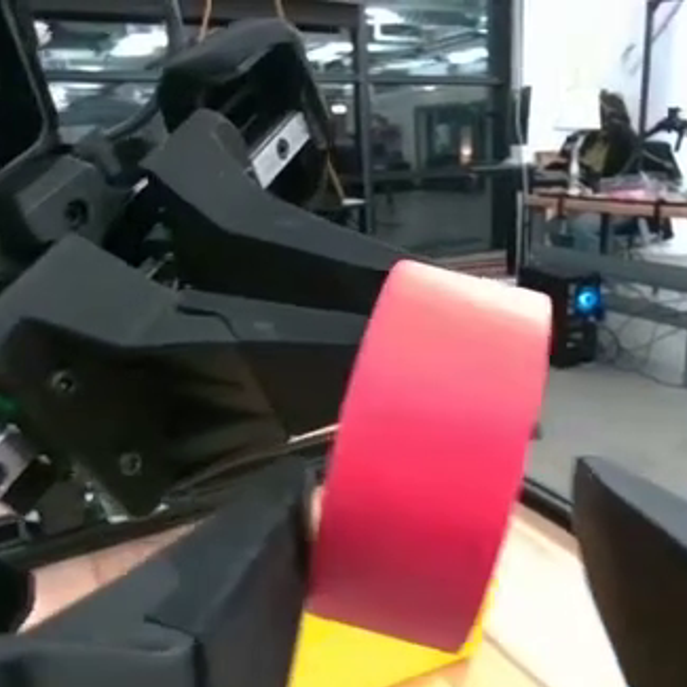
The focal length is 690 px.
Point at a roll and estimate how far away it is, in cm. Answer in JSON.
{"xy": [430, 455], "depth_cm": 9.0}
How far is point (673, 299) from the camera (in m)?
3.827
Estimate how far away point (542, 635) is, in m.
0.458
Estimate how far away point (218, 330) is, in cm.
12.7
